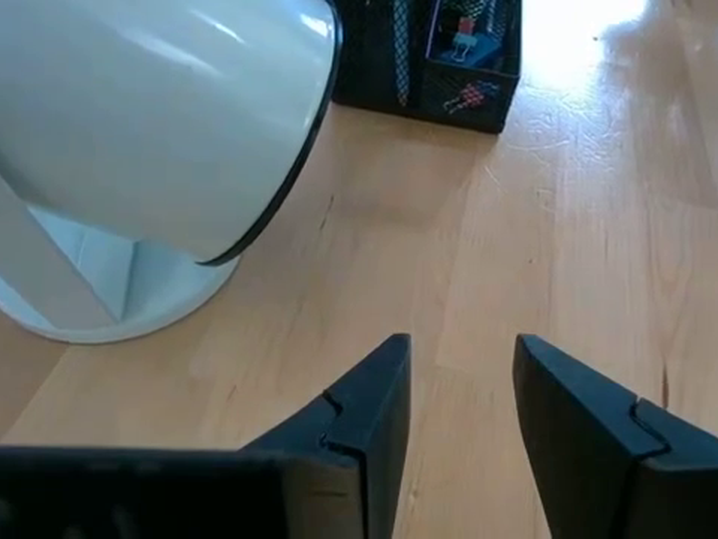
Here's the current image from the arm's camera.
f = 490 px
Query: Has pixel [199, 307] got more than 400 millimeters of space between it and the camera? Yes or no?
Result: No
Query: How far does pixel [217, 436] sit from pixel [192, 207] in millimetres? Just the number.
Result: 84
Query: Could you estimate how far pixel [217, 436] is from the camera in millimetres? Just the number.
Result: 179
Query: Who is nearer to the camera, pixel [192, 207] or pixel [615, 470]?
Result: pixel [615, 470]
